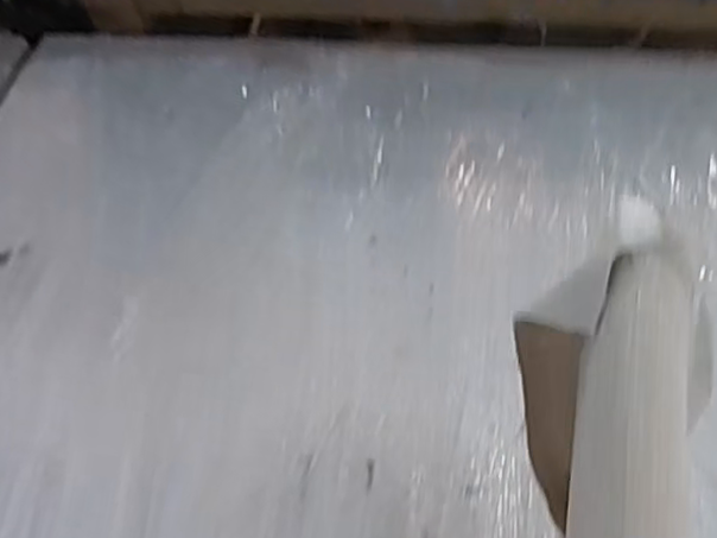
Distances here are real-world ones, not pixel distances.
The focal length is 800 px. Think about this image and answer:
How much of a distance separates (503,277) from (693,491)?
358 millimetres

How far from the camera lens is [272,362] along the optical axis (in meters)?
0.980

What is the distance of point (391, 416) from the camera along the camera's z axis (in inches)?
35.82

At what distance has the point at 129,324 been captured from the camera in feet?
3.383

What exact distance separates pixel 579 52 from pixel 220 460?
2.733ft

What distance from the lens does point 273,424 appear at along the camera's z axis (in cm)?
92.7

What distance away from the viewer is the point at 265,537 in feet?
2.761

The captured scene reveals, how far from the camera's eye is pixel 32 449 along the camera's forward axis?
0.946m

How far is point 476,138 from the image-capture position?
1.174 metres

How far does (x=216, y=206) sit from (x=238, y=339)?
0.750ft

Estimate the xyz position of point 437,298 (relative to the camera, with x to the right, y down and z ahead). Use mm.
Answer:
(105, 40, 1013)

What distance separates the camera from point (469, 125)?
3.898 ft

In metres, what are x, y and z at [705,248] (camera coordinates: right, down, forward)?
(0.443, -0.028, 0.961)

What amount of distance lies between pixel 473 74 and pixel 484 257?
0.356 metres

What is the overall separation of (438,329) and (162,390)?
327mm

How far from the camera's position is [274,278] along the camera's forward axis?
1.061 metres

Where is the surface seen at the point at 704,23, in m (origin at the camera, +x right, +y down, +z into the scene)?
(0.537, -0.379, 1.208)
